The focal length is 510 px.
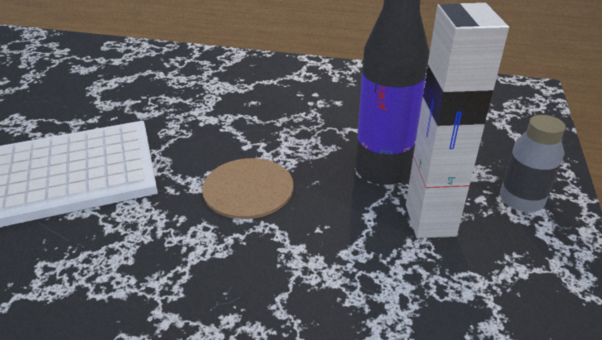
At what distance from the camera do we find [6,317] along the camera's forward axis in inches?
16.08

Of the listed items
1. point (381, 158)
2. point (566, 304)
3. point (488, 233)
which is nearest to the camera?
point (566, 304)

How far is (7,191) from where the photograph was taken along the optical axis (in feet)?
1.68

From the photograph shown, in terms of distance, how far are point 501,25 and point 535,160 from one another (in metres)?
0.16

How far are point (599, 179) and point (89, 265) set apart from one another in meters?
1.63

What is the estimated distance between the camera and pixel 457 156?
1.373 ft

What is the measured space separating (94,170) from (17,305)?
0.16 metres

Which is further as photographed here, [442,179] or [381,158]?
[381,158]

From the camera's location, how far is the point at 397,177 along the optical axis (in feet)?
1.75

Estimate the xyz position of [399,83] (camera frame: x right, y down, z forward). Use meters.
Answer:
(0.089, -0.079, 0.463)

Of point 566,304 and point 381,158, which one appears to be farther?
point 381,158

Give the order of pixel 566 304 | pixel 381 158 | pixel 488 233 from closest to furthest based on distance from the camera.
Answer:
pixel 566 304, pixel 488 233, pixel 381 158

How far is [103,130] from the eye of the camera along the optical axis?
0.60 m

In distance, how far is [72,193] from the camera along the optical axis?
19.83 inches

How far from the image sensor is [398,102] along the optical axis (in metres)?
0.47

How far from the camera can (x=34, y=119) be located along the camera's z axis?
64.4 cm

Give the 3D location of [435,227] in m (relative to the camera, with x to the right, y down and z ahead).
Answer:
(0.122, 0.053, 0.467)

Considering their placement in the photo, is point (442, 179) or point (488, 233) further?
point (488, 233)

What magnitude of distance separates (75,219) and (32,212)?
4.0 centimetres

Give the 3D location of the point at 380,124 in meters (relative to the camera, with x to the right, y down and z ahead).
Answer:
(0.077, -0.044, 0.494)

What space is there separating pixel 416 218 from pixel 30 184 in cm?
38.2

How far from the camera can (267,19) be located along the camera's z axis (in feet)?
8.88

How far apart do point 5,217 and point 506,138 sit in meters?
0.54
